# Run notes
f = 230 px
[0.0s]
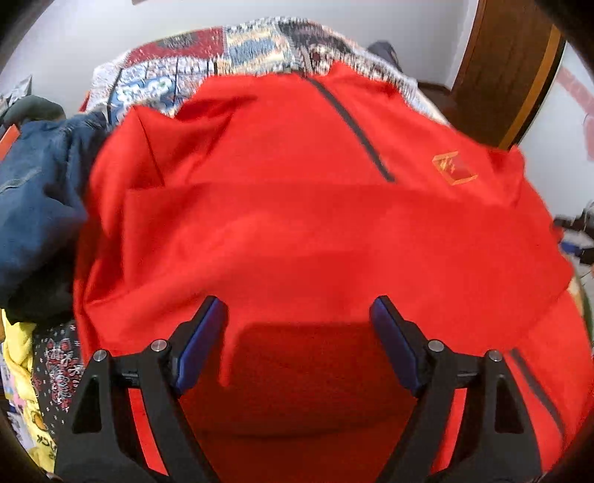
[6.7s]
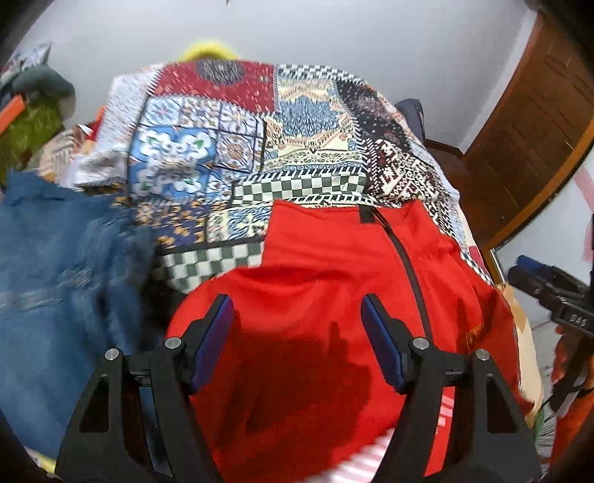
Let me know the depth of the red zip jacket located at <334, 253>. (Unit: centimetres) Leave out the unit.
20.6
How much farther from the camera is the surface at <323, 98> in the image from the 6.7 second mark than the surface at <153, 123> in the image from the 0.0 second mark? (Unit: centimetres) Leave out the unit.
25.8
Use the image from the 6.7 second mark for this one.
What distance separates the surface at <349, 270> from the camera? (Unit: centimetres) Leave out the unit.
20.1
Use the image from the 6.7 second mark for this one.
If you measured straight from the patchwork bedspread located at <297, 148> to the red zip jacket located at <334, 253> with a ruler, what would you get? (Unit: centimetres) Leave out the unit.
22.1
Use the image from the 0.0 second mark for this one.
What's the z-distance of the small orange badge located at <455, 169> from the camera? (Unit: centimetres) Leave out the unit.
19.8
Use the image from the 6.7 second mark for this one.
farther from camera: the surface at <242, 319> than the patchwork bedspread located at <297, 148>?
no
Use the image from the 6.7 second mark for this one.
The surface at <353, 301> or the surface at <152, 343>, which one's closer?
surface at <152, 343>
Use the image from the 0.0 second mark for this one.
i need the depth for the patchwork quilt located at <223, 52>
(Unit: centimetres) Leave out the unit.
37.2
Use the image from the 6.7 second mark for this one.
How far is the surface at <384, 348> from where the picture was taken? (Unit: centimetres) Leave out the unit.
8.0
